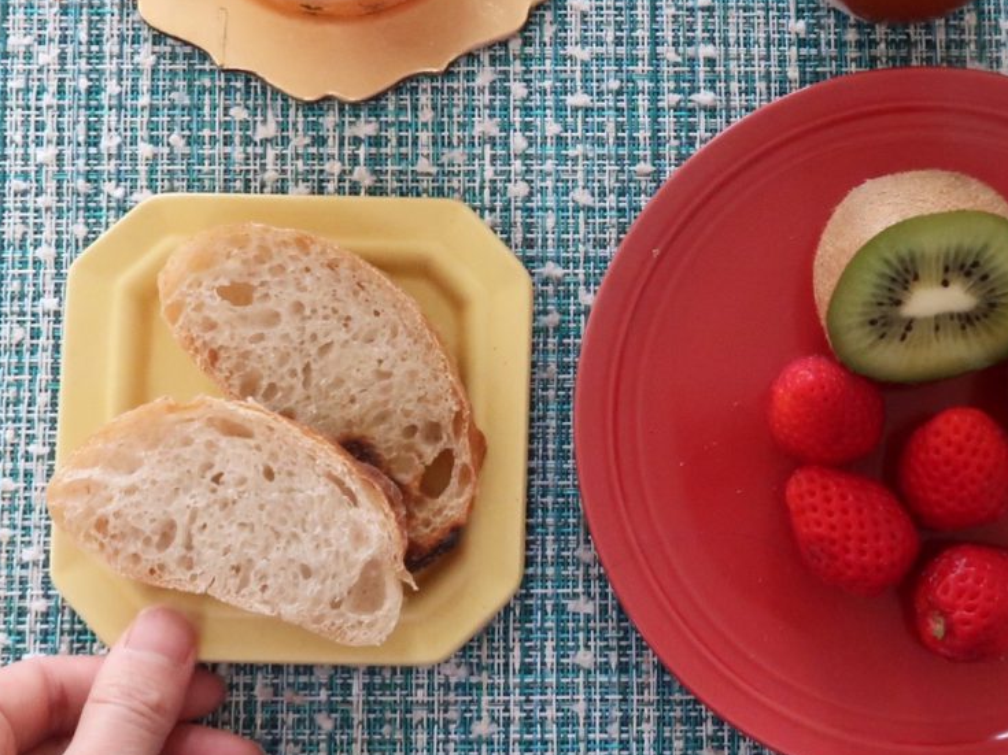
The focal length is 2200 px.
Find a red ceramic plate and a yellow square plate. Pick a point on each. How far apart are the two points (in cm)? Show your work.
Red ceramic plate: pixel (728, 462), depth ≈ 51.7 cm
Yellow square plate: pixel (159, 366), depth ≈ 52.5 cm
Difference across the image ≈ 13.7 cm
Depth difference = 52.5 - 51.7 = 0.8 cm
Distance = √(difference across the image² + depth difference²) = √(13.7² + 0.8²) = 13.7 cm
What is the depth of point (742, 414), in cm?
51.9
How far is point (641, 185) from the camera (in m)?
0.533
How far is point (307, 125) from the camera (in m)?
0.534
